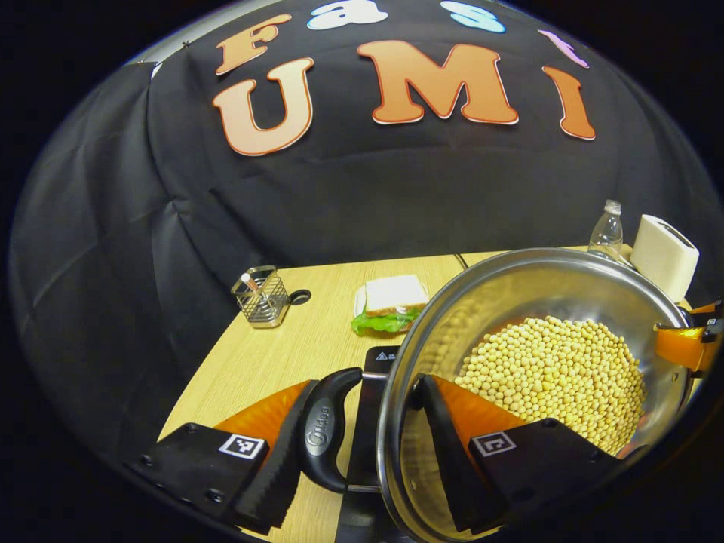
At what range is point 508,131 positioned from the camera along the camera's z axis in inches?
15.92

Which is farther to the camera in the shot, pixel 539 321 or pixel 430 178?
pixel 430 178

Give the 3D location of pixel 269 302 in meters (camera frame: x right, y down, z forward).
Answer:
(-0.171, 0.064, 0.421)

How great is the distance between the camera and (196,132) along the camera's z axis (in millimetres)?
480

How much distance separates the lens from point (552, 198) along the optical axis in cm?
46.8

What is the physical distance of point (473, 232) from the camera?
592 millimetres

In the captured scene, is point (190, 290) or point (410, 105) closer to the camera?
point (410, 105)

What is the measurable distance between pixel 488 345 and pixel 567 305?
106 millimetres

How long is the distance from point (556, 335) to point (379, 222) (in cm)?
52.6

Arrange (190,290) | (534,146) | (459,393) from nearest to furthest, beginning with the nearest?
(459,393) → (534,146) → (190,290)

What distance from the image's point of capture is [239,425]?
74mm

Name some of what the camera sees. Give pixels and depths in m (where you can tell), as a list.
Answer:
- pot (545,302): 0.188 m
- sandwich (395,302): 0.393 m
- induction cooktop (369,385)

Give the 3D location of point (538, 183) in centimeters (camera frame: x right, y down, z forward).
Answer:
(44.8, -25.7, 45.5)

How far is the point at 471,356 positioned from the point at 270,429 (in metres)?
0.169

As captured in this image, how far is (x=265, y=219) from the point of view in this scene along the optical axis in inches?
26.46

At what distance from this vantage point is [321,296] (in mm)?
519

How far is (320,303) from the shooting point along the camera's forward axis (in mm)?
495
